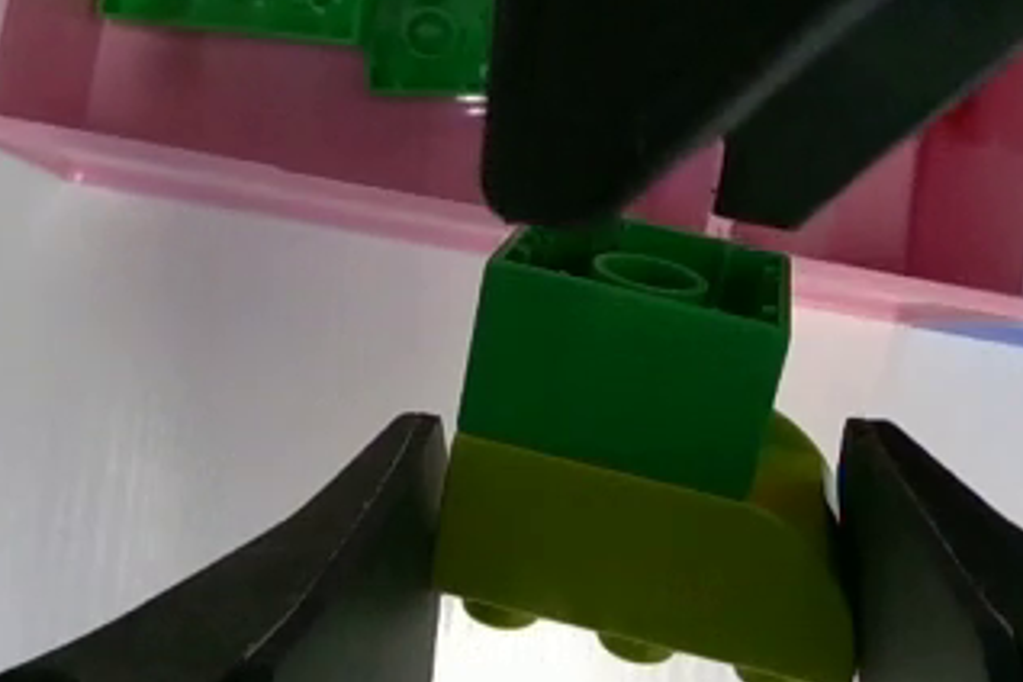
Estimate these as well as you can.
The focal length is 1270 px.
Q: the green brick at (628, 349), width
A: roughly 1.2 inches
Q: Depth estimate for the green brick at (628, 349), please.
A: roughly 5.0 inches
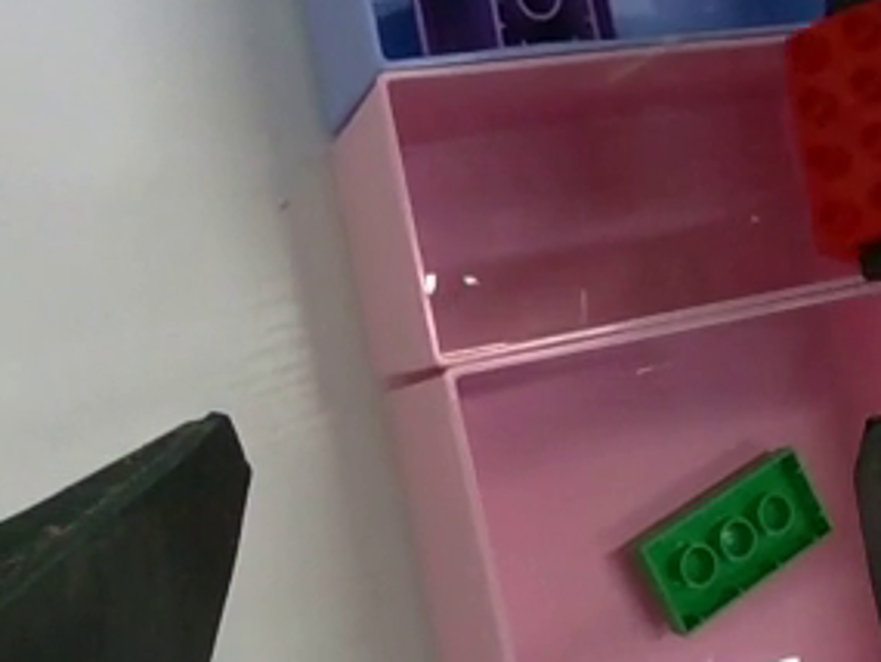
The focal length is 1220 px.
Q: Depth estimate for the green brick at (761, 518), please.
A: roughly 15.5 inches
